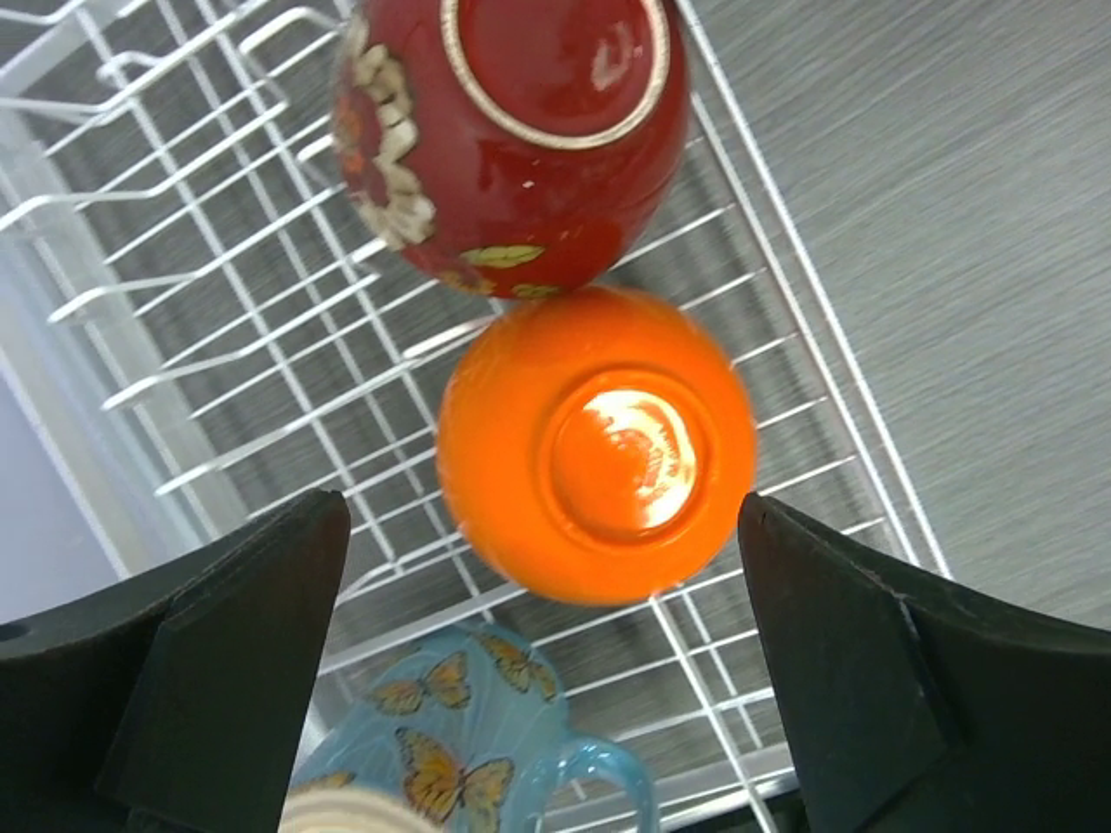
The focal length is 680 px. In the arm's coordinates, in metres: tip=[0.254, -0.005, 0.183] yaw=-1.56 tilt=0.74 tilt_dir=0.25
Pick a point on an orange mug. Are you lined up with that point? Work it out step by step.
Orange mug: at (599, 443)
Spot straight below the gripper: (580, 454)
Error right in the image ~ 0.005 m
Error up in the image ~ 0.003 m
Image right, in the arm's axes = (cos(yaw), sin(yaw)) = (cos(-1.56), sin(-1.56)) = (0.011, -1.000)
Image up, in the arm's axes = (-sin(yaw), cos(yaw)) = (1.000, 0.011)
Move = error right * image right + error up * image up = 0.005 * (0.011, -1.000) + 0.003 * (1.000, 0.011) = (0.003, -0.005) m
Goal = tip + move = (0.254, -0.005) + (0.003, -0.005) = (0.257, -0.010) m
Distance to move = sqrt(0.003**2 + (-0.005)**2) = 0.006 m
Lined up (within 0.02 m)? 0.006 < 0.02, so yes
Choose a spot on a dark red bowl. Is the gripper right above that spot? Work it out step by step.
Dark red bowl: at (523, 122)
Spot straight below the gripper: (580, 454)
Error right in the image ~ -0.012 m
Error up in the image ~ 0.087 m
Image right, in the arm's axes = (cos(yaw), sin(yaw)) = (cos(-1.56), sin(-1.56)) = (0.011, -1.000)
Image up, in the arm's axes = (-sin(yaw), cos(yaw)) = (1.000, 0.011)
Move = error right * image right + error up * image up = -0.012 * (0.011, -1.000) + 0.087 * (1.000, 0.011) = (0.087, 0.013) m
Goal = tip + move = (0.254, -0.005) + (0.087, 0.013) = (0.341, 0.008) m
Distance to move = sqrt(0.087**2 + 0.013**2) = 0.088 m
Lined up (within 0.02 m)? 0.088 >= 0.02, so no
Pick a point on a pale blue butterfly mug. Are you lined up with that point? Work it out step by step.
Pale blue butterfly mug: at (460, 771)
Spot straight below the gripper: (580, 454)
Error right in the image ~ -0.036 m
Error up in the image ~ -0.102 m
Image right, in the arm's axes = (cos(yaw), sin(yaw)) = (cos(-1.56), sin(-1.56)) = (0.011, -1.000)
Image up, in the arm's axes = (-sin(yaw), cos(yaw)) = (1.000, 0.011)
Move = error right * image right + error up * image up = -0.036 * (0.011, -1.000) + (-0.102) * (1.000, 0.011) = (-0.102, 0.035) m
Goal = tip + move = (0.254, -0.005) + (-0.102, 0.035) = (0.152, 0.030) m
Distance to move = sqrt((-0.102)**2 + 0.035**2) = 0.108 m
Lined up (within 0.02 m)? 0.108 >= 0.02, so no
